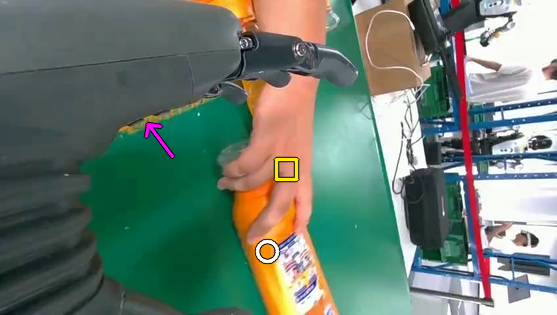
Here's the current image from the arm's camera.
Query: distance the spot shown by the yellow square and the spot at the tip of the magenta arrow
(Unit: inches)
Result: 5.7
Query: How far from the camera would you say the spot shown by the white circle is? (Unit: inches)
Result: 12.7
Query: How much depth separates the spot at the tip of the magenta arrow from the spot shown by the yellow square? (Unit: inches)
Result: 1.8
